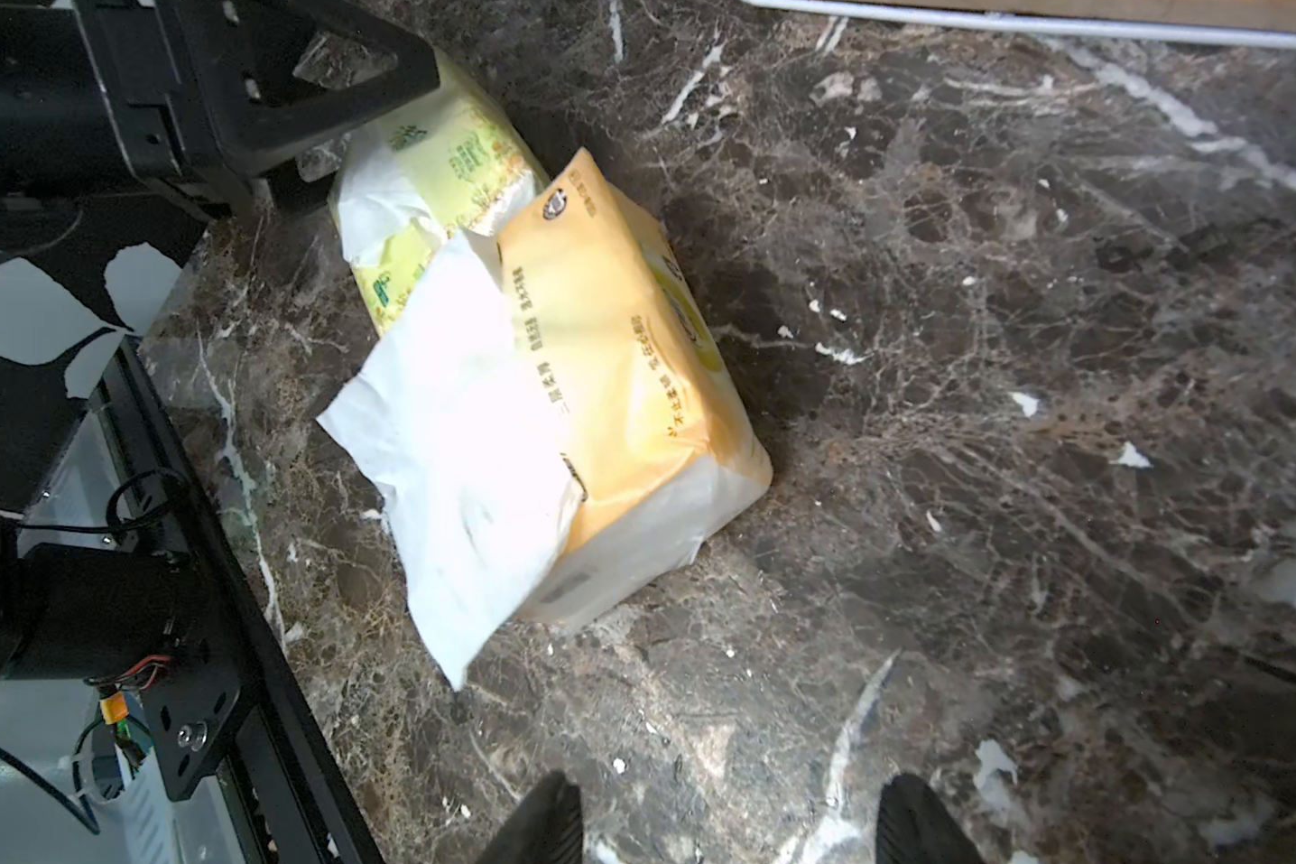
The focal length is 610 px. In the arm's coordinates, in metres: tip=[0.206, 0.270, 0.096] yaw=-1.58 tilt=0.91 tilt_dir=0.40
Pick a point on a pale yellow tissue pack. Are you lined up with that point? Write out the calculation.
Pale yellow tissue pack: at (665, 455)
Going straight down, the gripper lands at: (866, 749)
Error right in the image ≈ -0.035 m
Error up in the image ≈ 0.069 m
Image right, in the arm's axes = (cos(yaw), sin(yaw)) = (cos(-1.58), sin(-1.58)) = (-0.009, -1.000)
Image up, in the arm's axes = (-sin(yaw), cos(yaw)) = (1.000, -0.009)
Move = error right * image right + error up * image up = -0.035 * (-0.009, -1.000) + 0.069 * (1.000, -0.009) = (0.069, 0.034) m
Target = tip + move = (0.206, 0.270) + (0.069, 0.034) = (0.275, 0.304) m
Distance to move = sqrt(0.069^2 + 0.034^2) = 0.077 m
Lined up (within 0.02 m)? 0.077 >= 0.02, so no
